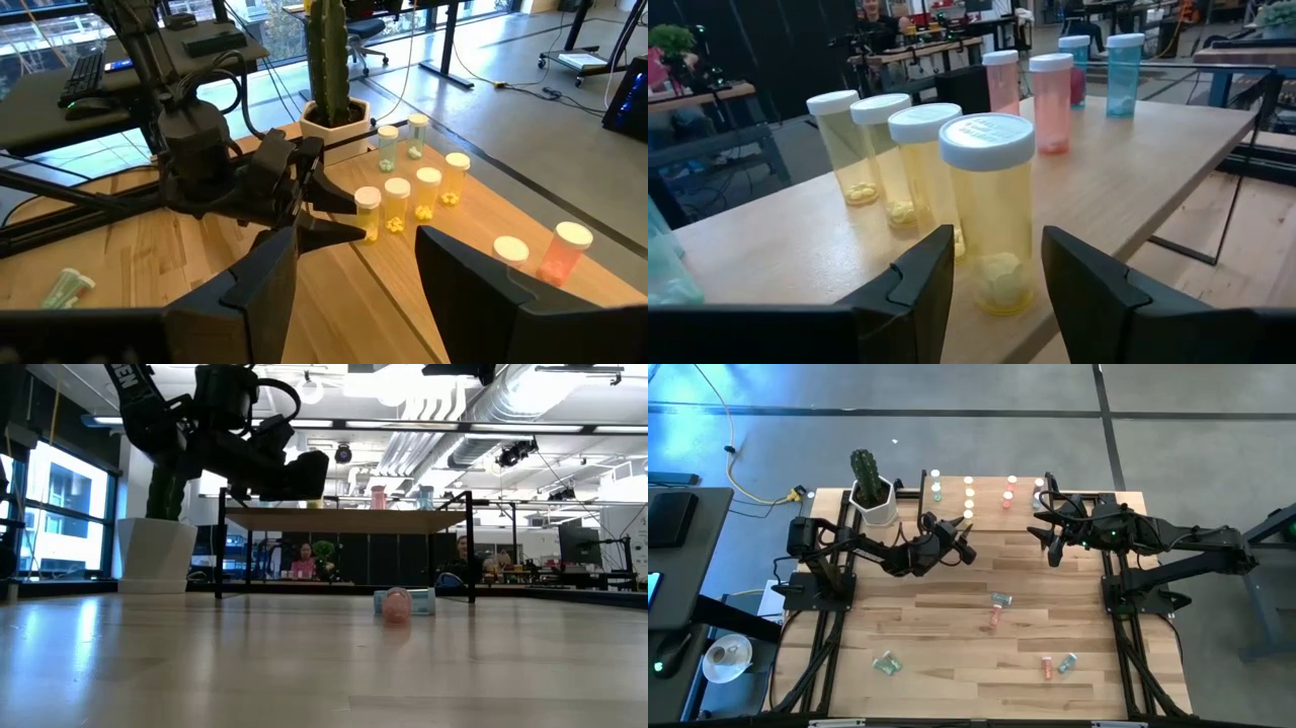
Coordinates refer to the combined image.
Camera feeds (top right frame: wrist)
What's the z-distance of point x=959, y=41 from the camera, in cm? 346.0 centimeters
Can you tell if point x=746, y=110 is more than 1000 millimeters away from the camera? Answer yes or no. yes
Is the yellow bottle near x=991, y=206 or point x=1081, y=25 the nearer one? the yellow bottle near x=991, y=206
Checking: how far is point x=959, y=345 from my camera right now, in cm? 10.1 centimeters
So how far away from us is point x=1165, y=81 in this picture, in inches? 143.9 inches
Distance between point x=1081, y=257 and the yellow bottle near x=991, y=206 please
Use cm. 2.6 centimeters
